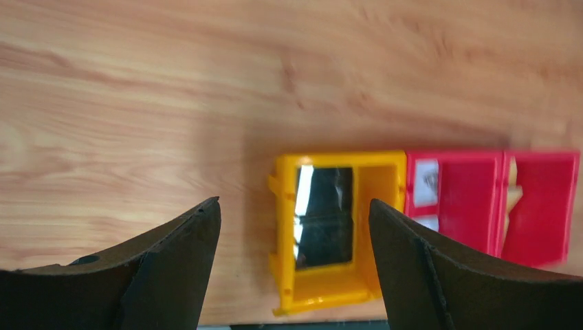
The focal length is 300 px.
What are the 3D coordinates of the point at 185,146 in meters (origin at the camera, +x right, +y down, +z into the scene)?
(-0.112, -0.021, 0.299)

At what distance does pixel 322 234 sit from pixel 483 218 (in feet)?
0.60

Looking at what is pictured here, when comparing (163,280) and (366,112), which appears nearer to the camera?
(163,280)

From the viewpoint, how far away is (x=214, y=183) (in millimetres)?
312

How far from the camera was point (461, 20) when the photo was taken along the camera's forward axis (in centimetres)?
36.9

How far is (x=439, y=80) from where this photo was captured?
371 mm

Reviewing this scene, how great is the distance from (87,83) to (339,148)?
0.26m

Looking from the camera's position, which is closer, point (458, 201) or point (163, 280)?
point (163, 280)

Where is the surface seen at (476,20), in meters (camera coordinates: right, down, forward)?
(0.228, -0.188, 0.374)

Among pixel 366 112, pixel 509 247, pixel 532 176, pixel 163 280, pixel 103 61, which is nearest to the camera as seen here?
pixel 163 280

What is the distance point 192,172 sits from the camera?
0.998 ft

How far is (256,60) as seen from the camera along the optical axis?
0.31m

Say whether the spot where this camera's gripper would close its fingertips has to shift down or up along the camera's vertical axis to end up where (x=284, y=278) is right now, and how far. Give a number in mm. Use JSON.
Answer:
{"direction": "down", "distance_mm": 81}

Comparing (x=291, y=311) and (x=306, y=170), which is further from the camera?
(x=306, y=170)

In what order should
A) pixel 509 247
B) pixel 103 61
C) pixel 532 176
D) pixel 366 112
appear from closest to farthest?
pixel 103 61 < pixel 366 112 < pixel 532 176 < pixel 509 247

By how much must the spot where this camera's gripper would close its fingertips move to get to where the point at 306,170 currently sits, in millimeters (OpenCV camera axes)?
(13, -14, 186)

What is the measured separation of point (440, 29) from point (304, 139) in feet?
0.72

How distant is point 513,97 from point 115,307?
0.50 meters

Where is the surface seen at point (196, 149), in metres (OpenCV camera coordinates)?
(-0.102, -0.019, 0.302)

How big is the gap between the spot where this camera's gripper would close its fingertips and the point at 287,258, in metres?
0.13

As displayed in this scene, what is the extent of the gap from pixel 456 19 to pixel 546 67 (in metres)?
0.17

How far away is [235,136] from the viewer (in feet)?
1.02

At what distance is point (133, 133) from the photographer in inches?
11.18

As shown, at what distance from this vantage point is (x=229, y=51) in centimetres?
29.8

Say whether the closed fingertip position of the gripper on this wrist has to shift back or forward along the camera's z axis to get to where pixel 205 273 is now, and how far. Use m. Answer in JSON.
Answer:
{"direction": "back", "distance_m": 0.026}

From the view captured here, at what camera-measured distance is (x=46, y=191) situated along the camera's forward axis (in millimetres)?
270

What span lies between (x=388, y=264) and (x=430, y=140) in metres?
0.30
